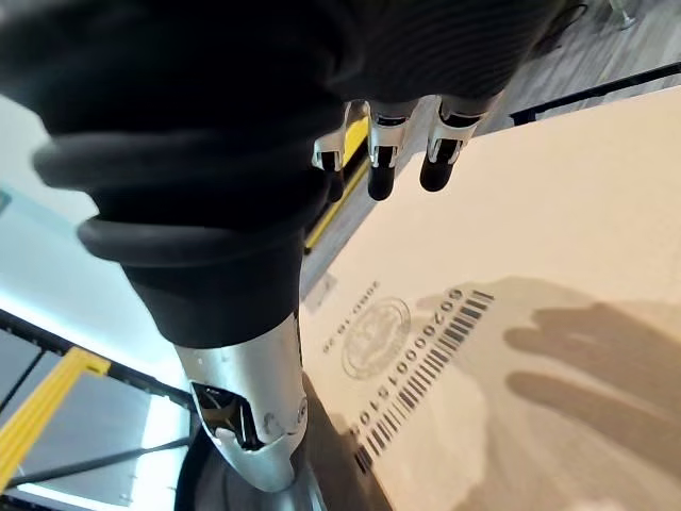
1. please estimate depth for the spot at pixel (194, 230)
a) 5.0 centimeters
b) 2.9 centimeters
a
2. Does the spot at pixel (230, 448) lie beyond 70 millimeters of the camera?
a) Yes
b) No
a
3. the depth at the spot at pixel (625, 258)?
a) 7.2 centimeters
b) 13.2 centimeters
b
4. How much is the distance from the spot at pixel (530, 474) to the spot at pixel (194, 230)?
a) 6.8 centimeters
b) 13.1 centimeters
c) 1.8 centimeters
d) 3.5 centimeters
b
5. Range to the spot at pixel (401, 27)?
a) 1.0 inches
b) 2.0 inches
b
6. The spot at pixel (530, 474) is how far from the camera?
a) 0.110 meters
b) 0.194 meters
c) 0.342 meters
a
